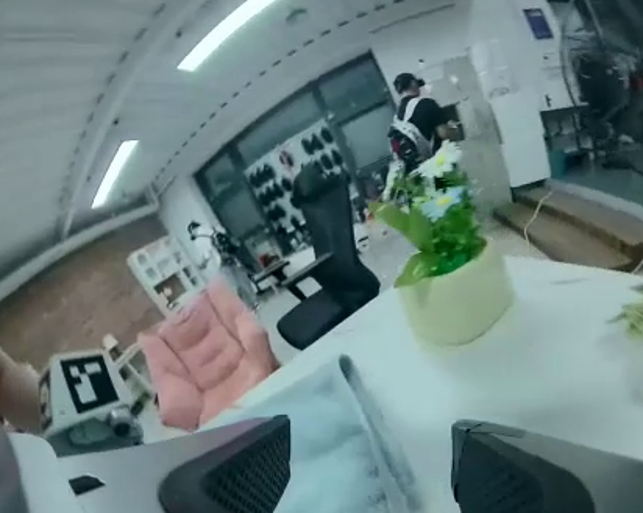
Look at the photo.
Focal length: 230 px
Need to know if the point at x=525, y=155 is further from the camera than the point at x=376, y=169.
No.

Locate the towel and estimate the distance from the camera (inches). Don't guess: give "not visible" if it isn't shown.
x=339, y=471, 5.4 inches

